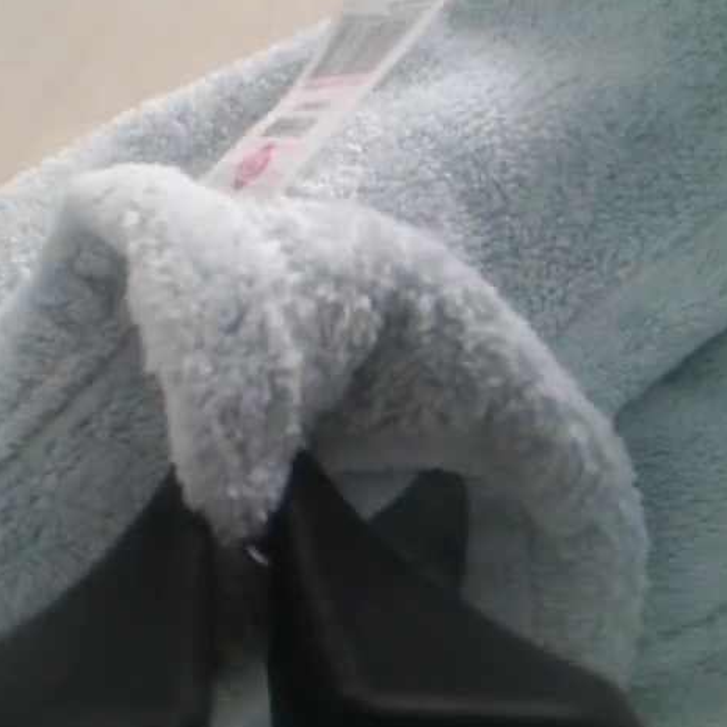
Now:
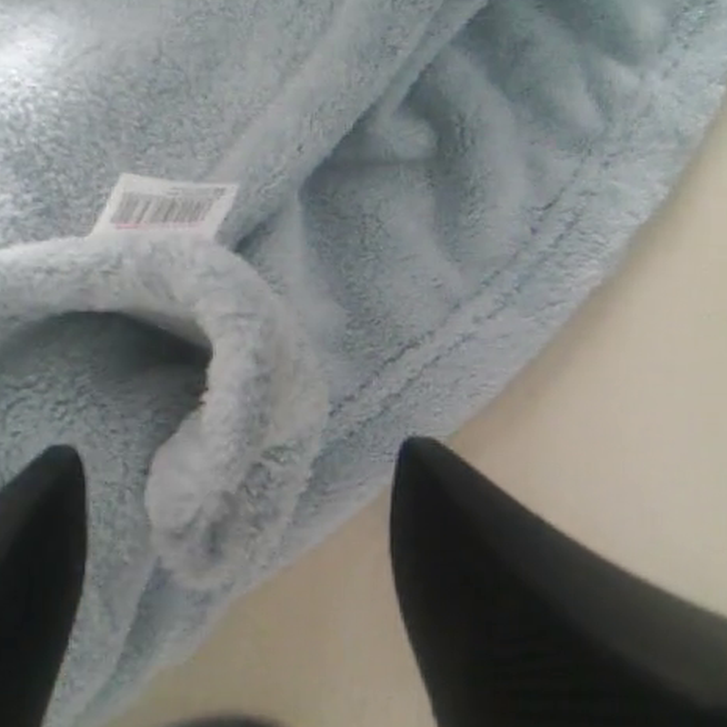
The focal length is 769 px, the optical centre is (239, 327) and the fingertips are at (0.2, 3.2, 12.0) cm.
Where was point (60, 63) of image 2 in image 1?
[530, 95]
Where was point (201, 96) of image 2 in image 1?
[686, 147]
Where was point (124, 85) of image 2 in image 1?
[601, 125]
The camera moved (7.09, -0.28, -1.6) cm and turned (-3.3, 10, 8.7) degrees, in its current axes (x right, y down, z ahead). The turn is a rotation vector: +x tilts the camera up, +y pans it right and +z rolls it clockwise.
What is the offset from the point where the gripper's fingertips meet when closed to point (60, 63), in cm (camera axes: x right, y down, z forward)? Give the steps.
Same point in image 1: (530, 95)
Lens distortion: small
Without the rotation = (530, 95) rotated by (3.3, -10, -8.7) degrees = (349, 27)
Shift in x = 349 − 60 = 289 px
Pixels from centre = 349 − 239 = 110 px
Depth = (focal length × move right − pixels from centre × move ahead) ÷ shift = (769 × 7.09 − 110 × (-1.6)) ÷ 289 = (5452.21 − (-176)) ÷ 289 = 5628.21 ÷ 289 = 19.5 cm
Right of the camera = (x − centre x) × depth ÷ focal length = (60 − 239) × 19.5 ÷ 769 = -4.5 cm
Down from the camera = (y − centre y) × depth ÷ focal length = (63 − 327) × 19.5 ÷ 769 = -6.7 cm
From the fingertips = (right, down, depth) − fingertips = (-4.5, -6.7, 19.5) − (0.2, 3.2, 12.0) = (-4.7, -9.9, 7.5) cm
Would the fingertips close on that exact spot? no
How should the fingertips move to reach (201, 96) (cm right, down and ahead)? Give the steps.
Same point in image 1: (686, 147)
Lens distortion: small
Without the rotation = (686, 147) rotated by (3.3, -10, -8.7) degrees = (495, 63)
Shift in x = 495 − 201 = 294 px
Pixels from centre = 495 − 239 = 256 px
Depth = (focal length × move right − pixels from centre × move ahead) ÷ shift = (769 × 7.09 − 256 × (-1.6)) ÷ 294 = (5452.21 − (-409.6)) ÷ 294 = 5861.81 ÷ 294 = 19.9 cm
Right of the camera = (x − centre x) × depth ÷ focal length = (201 − 239) × 19.9 ÷ 769 = -1.0 cm
Down from the camera = (y − centre y) × depth ÷ focal length = (96 − 327) × 19.9 ÷ 769 = -6.0 cm
From the fingertips = (right, down, depth) − fingertips = (-1.0, -6.0, 19.9) − (0.2, 3.2, 12.0) = (-1.2, -9.2, 7.9) cm
Would the fingertips close on that exact spot? no
